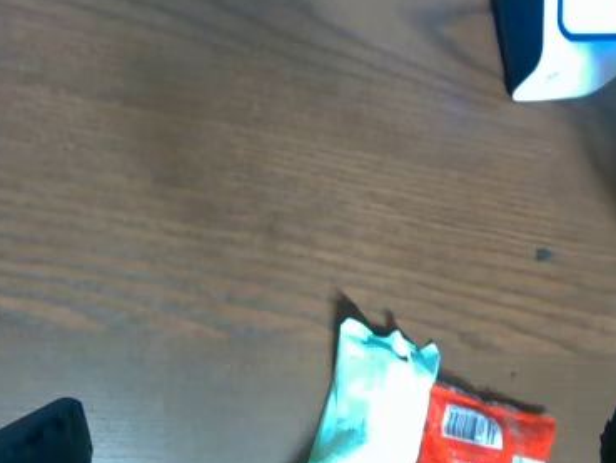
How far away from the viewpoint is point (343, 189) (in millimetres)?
387

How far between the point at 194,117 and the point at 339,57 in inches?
4.60

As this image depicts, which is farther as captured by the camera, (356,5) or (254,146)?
(356,5)

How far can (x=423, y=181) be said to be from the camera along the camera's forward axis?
15.91 inches

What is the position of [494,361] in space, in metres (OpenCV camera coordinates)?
(0.141, 0.098, 0.399)

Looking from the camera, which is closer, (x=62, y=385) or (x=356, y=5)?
(x=62, y=385)

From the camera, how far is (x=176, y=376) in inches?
13.46

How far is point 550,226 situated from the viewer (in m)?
0.427

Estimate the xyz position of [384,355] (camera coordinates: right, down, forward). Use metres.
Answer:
(0.050, 0.080, 0.348)

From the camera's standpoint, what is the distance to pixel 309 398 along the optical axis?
0.360m

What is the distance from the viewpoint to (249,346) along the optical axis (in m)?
0.355

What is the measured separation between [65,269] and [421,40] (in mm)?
303

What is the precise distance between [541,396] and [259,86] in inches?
12.33

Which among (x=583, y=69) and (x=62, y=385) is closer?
(x=62, y=385)

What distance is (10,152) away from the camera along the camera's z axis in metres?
0.336

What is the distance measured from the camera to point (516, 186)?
42.4 centimetres

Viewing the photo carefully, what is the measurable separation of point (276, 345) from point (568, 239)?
253 mm
